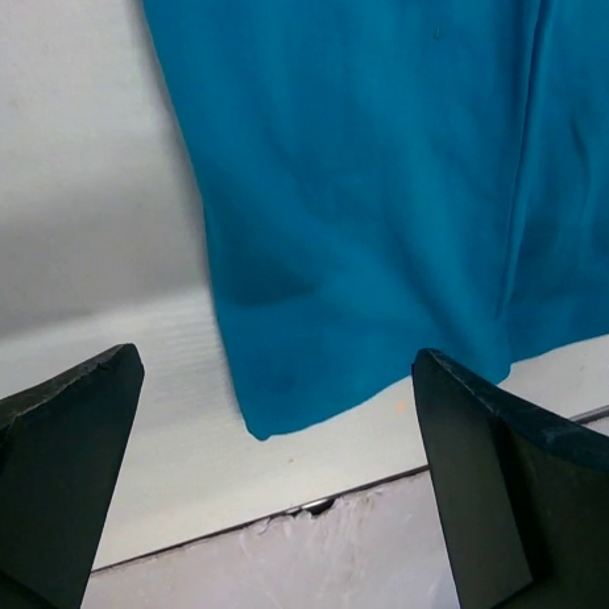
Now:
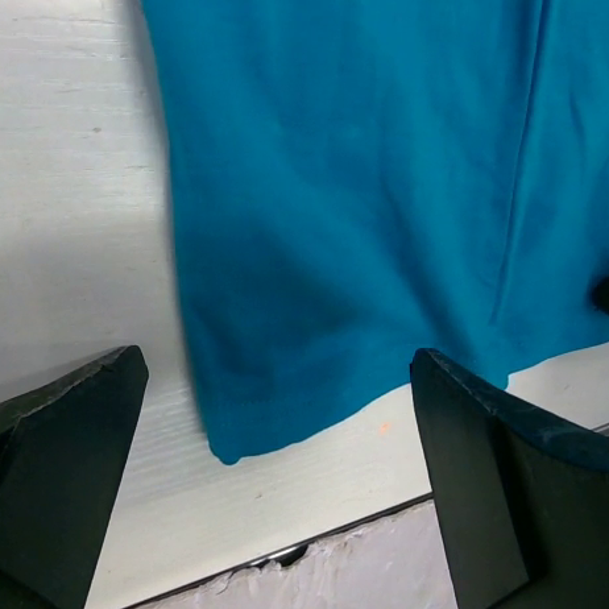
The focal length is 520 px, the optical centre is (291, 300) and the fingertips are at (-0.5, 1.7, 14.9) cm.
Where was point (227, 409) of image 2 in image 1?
[258, 397]
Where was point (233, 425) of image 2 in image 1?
[263, 409]
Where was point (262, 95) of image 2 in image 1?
[275, 157]
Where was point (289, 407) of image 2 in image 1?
[310, 396]
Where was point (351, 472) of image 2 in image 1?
[370, 442]
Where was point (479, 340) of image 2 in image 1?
[481, 339]
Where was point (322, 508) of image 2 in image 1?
[346, 470]
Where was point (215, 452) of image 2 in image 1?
[250, 430]
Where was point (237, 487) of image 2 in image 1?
[272, 454]
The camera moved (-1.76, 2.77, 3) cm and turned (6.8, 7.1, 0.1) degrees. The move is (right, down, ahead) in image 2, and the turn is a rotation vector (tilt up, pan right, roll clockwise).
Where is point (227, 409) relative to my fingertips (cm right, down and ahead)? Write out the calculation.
In image 1: (258, 397)
Lens distortion: small
Corrected for the turn = (258, 397) rotated by (-6.8, -7.1, -0.1) degrees = (191, 465)
Disparity in y = 465 - 409 = 56 px
Pixels from centre = 465 - 300 = 165 px
Depth = (focal length * move down - pixels from centre * move ahead) / disparity = (520 * 2.77 - 165 * 3) / 56 = (1440.4 - 495) / 56 = 945.4 / 56 = 16.9 cm
Right of the camera = (x - centre x) * depth / focal length = (227 - 291) * 16.9 / 520 = -2.1 cm
Down from the camera = (y - centre y) * depth / focal length = (409 - 300) * 16.9 / 520 = 3.5 cm
From the fingertips = (right, down, depth) - fingertips = (-2.1, 3.5, 16.9) - (-0.5, 1.7, 14.9) = (-1.6, 1.8, 2.0) cm
Would the fingertips close on that exact spot? no
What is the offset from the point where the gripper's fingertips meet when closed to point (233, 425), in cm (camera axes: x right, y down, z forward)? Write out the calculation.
In image 1: (263, 409)
Lens distortion: small
Corrected for the turn = (263, 409) rotated by (-6.8, -7.1, -0.1) degrees = (196, 478)
Disparity in y = 478 - 425 = 53 px
Pixels from centre = 478 - 300 = 178 px
Depth = (focal length * move down - pixels from centre * move ahead) / disparity = (520 * 2.77 - 178 * 3) / 53 = (1440.4 - 534) / 53 = 906.4 / 53 = 17.1 cm
Right of the camera = (x - centre x) * depth / focal length = (233 - 291) * 17.1 / 520 = -1.9 cm
Down from the camera = (y - centre y) * depth / focal length = (425 - 300) * 17.1 / 520 = 4.1 cm
From the fingertips = (right, down, depth) - fingertips = (-1.9, 4.1, 17.1) - (-0.5, 1.7, 14.9) = (-1.4, 2.4, 2.2) cm
Would the fingertips close on that exact spot? no
